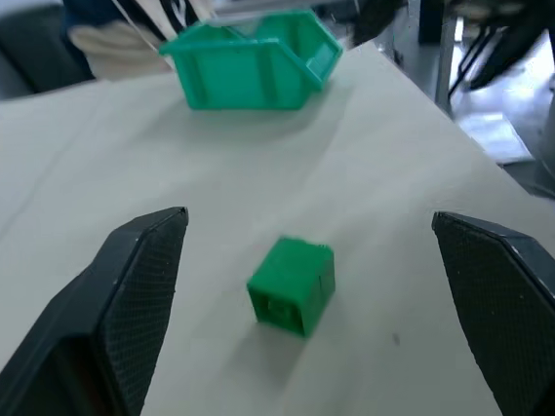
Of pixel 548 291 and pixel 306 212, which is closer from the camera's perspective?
pixel 548 291

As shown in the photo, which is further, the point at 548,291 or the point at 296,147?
the point at 296,147

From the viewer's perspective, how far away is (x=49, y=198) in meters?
0.373

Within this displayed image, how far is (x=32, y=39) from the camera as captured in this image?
0.873 meters

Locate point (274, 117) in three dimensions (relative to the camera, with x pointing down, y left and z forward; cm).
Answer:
(-10.4, 0.3, 44.0)

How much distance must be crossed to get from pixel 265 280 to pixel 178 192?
0.182 m

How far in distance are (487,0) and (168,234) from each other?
24.3 centimetres

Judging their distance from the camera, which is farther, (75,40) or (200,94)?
(75,40)

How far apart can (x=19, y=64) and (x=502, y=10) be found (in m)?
0.990

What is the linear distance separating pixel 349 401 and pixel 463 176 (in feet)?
0.640

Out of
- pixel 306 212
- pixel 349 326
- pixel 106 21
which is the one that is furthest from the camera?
pixel 106 21

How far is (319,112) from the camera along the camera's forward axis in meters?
0.430

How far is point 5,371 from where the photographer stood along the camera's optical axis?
0.055 meters

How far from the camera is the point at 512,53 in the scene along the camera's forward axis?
228mm

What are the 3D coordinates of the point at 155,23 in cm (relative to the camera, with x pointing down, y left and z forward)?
(-41.1, 27.1, 84.4)

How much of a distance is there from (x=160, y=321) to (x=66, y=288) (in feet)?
0.074

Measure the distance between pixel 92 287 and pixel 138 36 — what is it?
3.141 feet

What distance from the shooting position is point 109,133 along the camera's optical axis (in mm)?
485

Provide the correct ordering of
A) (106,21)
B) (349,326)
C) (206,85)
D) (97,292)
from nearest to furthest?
1. (97,292)
2. (349,326)
3. (206,85)
4. (106,21)

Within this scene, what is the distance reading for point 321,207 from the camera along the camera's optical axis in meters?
0.285

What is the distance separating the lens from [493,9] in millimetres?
226

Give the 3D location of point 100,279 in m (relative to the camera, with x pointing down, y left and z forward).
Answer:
(0.012, 0.029, 0.064)

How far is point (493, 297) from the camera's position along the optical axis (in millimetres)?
74
